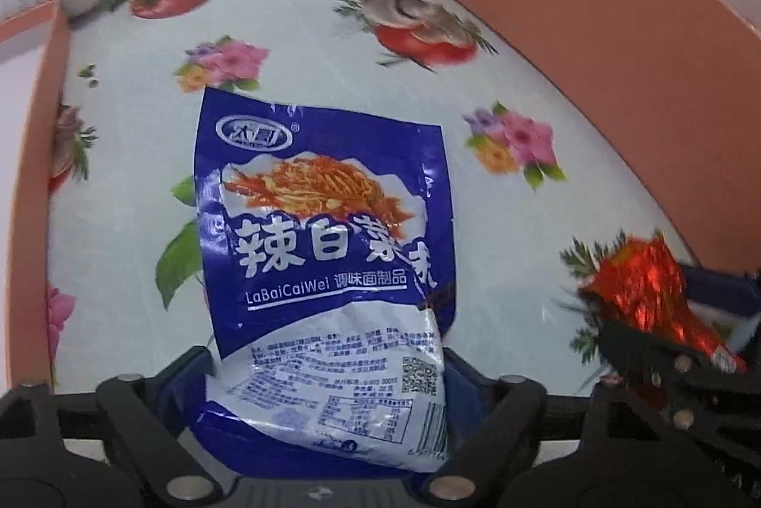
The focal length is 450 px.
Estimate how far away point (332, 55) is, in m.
0.247
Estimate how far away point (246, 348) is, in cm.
14.8
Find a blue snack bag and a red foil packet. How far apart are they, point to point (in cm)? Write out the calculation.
Blue snack bag: pixel (328, 250), depth ≈ 15.5 cm
Red foil packet: pixel (638, 285), depth ≈ 15.7 cm
Gap in the image plane ≈ 13.5 cm
Depth gap = 15.7 - 15.5 = 0.2 cm
Total distance = sqrt(gap in the image plane^2 + depth gap^2) = sqrt(13.5^2 + 0.2^2) = 13.5 cm
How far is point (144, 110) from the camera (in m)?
0.227
